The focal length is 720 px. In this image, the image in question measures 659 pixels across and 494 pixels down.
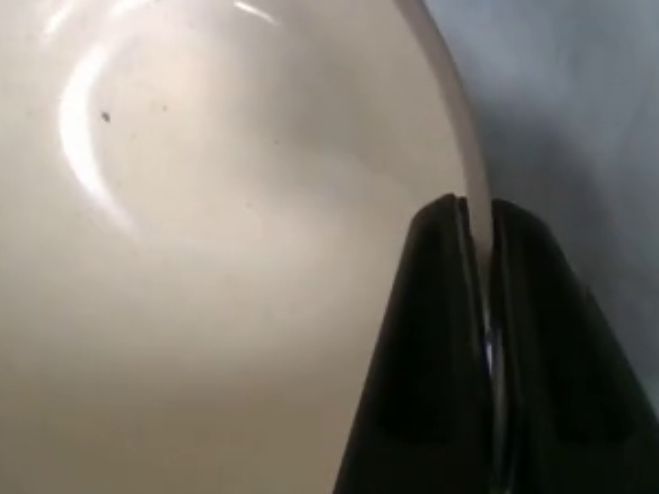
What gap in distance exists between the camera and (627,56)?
2.078ft

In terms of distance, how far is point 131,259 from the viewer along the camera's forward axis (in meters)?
0.183

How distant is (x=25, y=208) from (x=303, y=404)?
0.274 feet

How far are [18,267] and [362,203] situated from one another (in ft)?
0.282

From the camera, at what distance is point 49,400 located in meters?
0.173

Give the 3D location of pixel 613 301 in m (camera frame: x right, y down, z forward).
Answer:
(0.276, 0.052, 0.671)

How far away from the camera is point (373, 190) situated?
0.499 feet

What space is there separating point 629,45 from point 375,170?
1.885 ft

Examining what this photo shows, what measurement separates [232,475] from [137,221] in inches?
2.60

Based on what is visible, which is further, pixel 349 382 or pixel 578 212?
pixel 578 212

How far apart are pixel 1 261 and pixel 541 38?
58.9cm

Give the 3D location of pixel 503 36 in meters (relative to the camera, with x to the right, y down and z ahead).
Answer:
(0.168, -0.202, 0.673)

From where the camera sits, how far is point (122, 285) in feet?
0.598

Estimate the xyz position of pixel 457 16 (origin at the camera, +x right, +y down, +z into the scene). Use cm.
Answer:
(12.5, -22.4, 68.6)

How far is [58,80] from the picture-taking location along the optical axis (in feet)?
0.578

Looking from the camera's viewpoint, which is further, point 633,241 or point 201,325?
point 633,241

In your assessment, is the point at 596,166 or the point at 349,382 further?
the point at 596,166

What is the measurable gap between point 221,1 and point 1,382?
0.099 meters

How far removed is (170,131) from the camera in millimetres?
173

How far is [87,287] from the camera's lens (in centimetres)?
18.2

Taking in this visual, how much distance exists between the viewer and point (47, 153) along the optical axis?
18.2 centimetres
